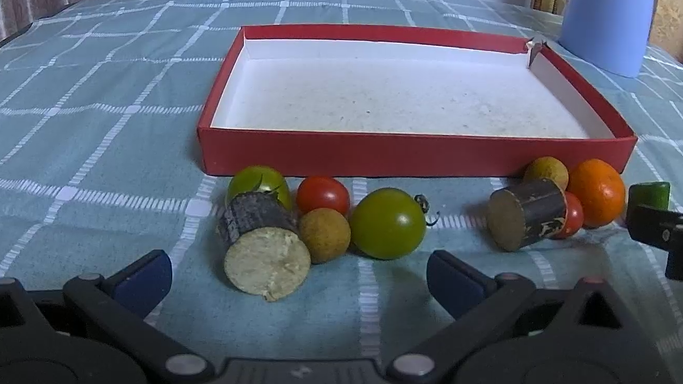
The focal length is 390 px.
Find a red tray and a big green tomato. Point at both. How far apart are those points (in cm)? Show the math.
Red tray: pixel (415, 156), depth: about 21.8 cm
Big green tomato: pixel (388, 223), depth: about 16.9 cm
Offset across the image: about 4.1 cm
Depth offset = 21.8 - 16.9 = 4.9 cm
Distance = sqrt(offset across the image^2 + depth offset^2) = sqrt(4.1^2 + 4.9^2) = 6.4 cm
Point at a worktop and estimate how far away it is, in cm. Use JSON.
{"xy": [50, 142], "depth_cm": 26.0}
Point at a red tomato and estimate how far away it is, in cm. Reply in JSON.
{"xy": [323, 194], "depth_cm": 18.8}
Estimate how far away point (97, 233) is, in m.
0.19
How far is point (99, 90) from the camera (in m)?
0.33
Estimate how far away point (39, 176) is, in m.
0.22
